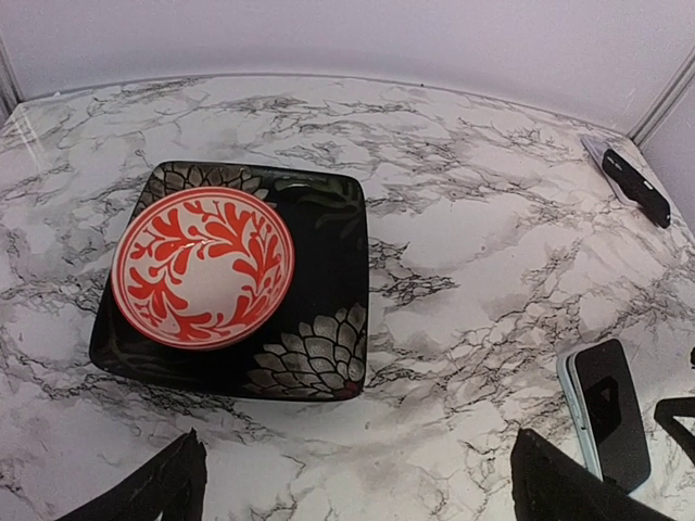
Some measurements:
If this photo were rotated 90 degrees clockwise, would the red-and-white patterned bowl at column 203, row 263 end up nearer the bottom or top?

Top

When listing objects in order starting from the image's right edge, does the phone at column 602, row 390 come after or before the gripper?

Before

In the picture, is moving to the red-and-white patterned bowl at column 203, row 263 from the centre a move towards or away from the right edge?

Away from

